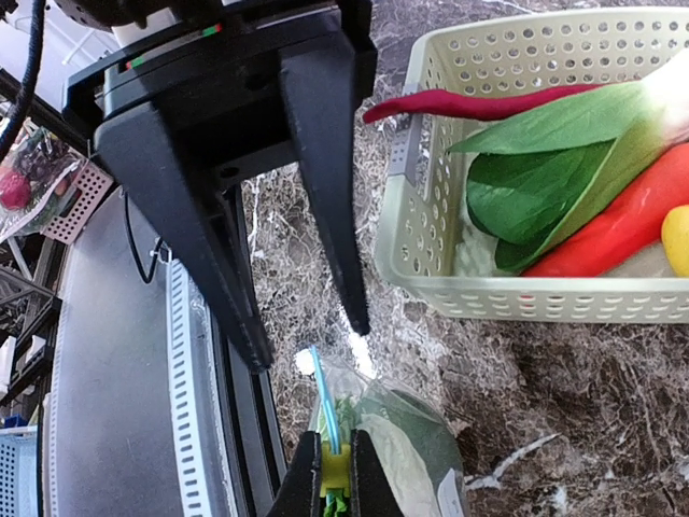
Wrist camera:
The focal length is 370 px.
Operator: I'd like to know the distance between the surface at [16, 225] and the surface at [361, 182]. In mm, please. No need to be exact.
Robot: Close to 706 mm.
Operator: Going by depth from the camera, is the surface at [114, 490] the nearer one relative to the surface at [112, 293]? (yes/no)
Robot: Yes.
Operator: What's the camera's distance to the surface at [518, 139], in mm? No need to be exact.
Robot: Maybe 177 mm.
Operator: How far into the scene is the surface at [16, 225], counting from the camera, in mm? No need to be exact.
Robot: 554 mm or so.
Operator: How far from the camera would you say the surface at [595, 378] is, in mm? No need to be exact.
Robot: That's 168 mm.
